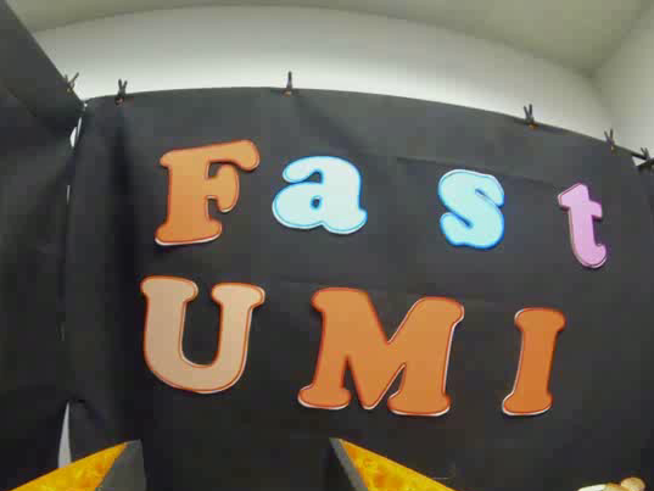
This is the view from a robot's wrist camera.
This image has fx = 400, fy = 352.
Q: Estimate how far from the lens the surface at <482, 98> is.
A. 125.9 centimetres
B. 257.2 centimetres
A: A
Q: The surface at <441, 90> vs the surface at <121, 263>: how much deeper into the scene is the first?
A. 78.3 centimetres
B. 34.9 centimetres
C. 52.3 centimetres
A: B
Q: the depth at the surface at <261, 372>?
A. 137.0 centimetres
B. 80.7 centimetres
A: B
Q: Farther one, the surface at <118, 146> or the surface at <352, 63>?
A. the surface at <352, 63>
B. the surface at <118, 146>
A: A
